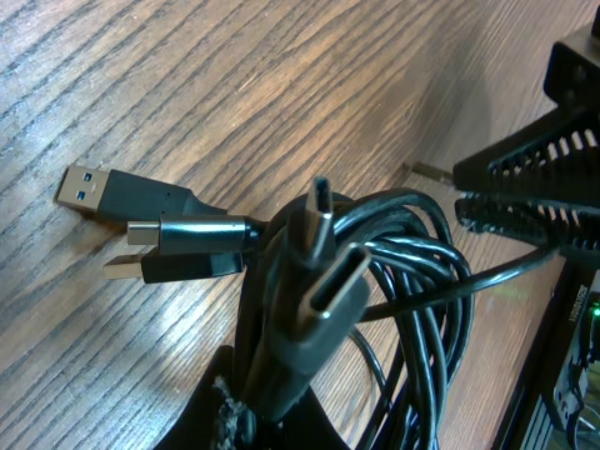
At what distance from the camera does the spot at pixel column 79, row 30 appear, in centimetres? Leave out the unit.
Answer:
11.9
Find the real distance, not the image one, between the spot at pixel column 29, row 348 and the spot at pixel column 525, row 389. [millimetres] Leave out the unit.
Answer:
403
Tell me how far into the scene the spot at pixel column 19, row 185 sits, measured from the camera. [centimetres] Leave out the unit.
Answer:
11.1
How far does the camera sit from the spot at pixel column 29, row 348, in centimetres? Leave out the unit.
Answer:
11.5
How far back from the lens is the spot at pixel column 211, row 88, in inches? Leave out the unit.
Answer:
6.0
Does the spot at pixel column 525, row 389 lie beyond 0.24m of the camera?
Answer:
yes
